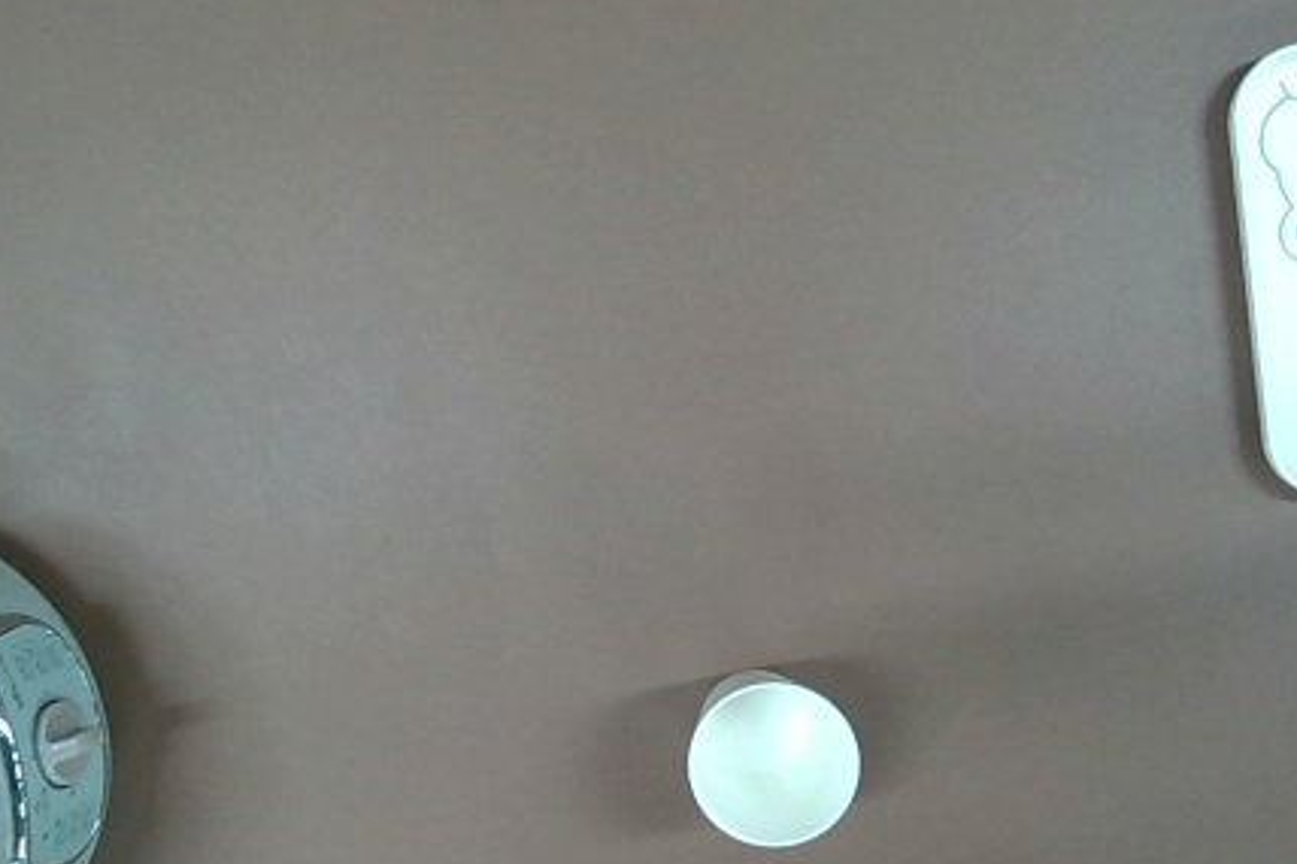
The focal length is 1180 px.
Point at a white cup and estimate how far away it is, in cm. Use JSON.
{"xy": [774, 756], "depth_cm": 55.5}
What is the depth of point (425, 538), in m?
0.609
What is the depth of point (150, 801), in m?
0.626
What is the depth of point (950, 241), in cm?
58.8
